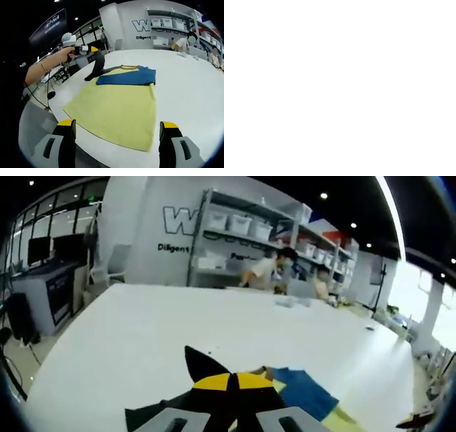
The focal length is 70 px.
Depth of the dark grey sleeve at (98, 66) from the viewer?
about 0.384 meters
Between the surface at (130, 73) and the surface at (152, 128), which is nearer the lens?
the surface at (152, 128)
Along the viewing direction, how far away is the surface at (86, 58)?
about 2.002 meters
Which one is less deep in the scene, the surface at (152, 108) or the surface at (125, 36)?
the surface at (152, 108)
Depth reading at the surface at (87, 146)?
about 0.142 meters
